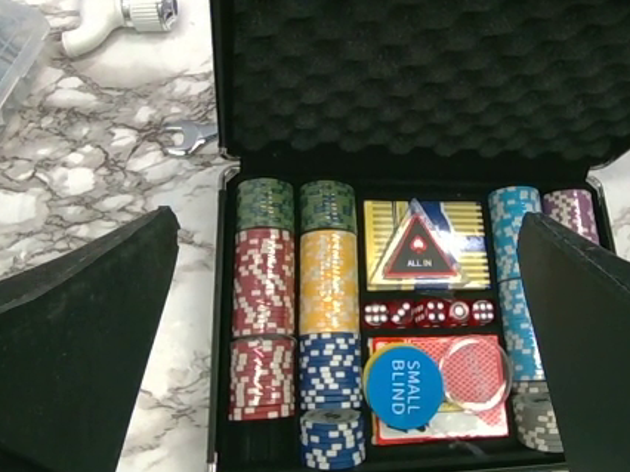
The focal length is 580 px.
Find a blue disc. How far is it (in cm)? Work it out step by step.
Pixel: (404, 383)
Opposite edges: (405, 346), (405, 429)
Span in the image = 429 - 346 = 83 px
True span ≈ 5.0 cm
Depth = focal length · true span / span in the image = 580 · 5.0 / 83 = 34.9 cm
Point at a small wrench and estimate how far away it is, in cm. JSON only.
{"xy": [197, 133], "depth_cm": 44.5}
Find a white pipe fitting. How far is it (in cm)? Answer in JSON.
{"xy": [145, 8], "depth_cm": 44.4}
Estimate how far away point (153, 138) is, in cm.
43.9
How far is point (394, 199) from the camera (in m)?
0.43
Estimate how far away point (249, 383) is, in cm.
34.4
